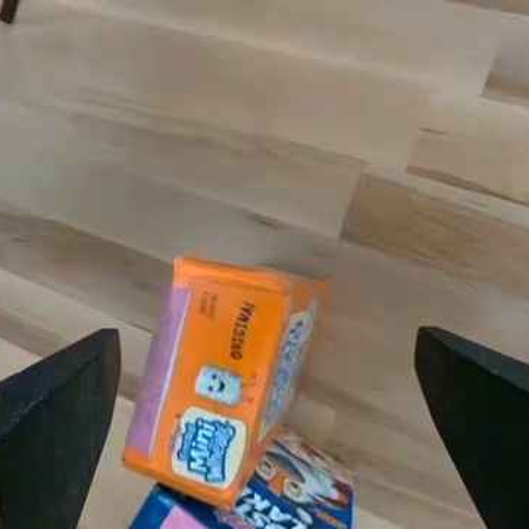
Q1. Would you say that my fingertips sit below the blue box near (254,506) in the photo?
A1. Nope.

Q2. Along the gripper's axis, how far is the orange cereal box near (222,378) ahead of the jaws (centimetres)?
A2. 2.8 centimetres.

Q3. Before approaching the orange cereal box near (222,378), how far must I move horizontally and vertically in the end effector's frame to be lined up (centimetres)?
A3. Left by 1.2 centimetres, down by 2.7 centimetres.

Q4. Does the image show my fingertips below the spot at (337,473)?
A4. Nope.

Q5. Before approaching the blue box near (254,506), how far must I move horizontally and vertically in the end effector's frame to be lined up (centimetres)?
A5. Left by 0.1 centimetres, down by 8.8 centimetres.

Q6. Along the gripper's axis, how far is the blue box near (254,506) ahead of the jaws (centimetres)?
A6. 3.6 centimetres.

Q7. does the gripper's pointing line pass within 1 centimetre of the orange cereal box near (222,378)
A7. Nope.

